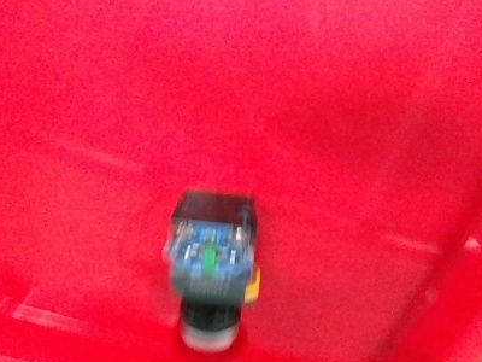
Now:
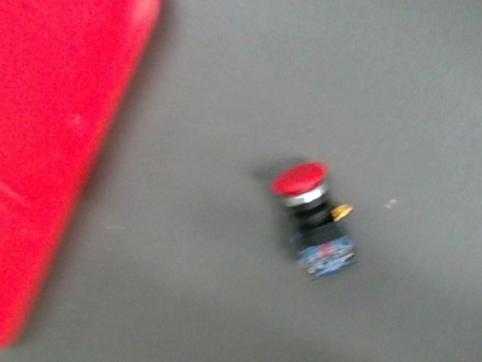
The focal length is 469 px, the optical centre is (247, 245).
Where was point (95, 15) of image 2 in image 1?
out of view
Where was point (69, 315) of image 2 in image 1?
out of view
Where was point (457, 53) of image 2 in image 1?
out of view
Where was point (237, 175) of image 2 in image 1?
out of view
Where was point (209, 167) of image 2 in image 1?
out of view
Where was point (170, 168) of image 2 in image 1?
out of view
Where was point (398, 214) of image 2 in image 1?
out of view
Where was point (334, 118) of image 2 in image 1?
out of view
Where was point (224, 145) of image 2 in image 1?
out of view
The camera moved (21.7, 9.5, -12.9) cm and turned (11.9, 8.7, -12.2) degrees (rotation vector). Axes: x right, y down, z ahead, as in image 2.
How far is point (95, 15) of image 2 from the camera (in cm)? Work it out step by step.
Same point in image 1: out of view, so can't triangulate
Estimated depth ≈ 30.3 cm
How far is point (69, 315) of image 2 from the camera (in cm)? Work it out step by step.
Same point in image 1: out of view, so can't triangulate
Estimated depth ≈ 38.8 cm
